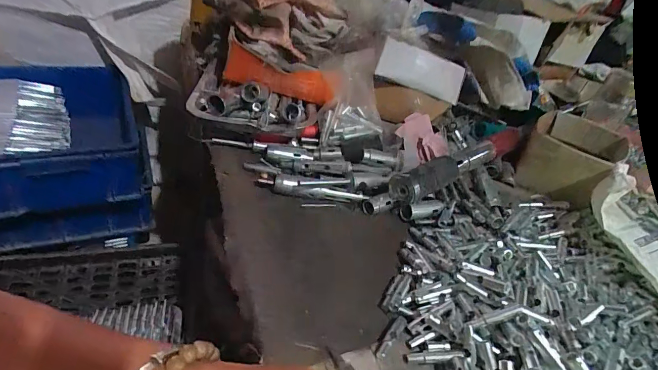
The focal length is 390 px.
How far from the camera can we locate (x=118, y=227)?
0.96m

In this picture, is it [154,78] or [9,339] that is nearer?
[9,339]

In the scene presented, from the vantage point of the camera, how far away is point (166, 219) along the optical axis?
4.830 ft

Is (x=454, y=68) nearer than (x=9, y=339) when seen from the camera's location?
No

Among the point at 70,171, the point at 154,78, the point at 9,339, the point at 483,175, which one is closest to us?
the point at 9,339

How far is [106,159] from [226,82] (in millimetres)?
349

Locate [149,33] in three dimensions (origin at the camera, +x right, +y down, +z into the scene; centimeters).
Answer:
(-46.5, -39.5, 101.5)

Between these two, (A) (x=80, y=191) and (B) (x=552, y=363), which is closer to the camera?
(B) (x=552, y=363)

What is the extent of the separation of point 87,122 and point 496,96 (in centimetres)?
107.1

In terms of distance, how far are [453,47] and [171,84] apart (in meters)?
0.71

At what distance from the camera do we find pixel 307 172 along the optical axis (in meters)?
0.55

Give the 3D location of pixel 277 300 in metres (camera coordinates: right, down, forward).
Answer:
(-0.051, 0.113, 0.384)

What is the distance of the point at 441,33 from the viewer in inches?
25.77

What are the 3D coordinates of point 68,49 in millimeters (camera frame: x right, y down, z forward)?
(-645, -335, 970)

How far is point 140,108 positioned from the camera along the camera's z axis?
109.5cm

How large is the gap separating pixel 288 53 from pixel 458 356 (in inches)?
17.72

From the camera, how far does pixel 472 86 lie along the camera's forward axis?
71.8 centimetres

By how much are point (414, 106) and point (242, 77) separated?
277mm

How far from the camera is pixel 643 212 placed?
663 millimetres

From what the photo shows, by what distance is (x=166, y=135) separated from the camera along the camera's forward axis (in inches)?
48.06

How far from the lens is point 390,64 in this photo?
0.61 meters

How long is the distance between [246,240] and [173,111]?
2.494ft

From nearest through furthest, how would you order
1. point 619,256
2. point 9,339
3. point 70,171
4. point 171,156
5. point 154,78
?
1. point 9,339
2. point 619,256
3. point 70,171
4. point 154,78
5. point 171,156
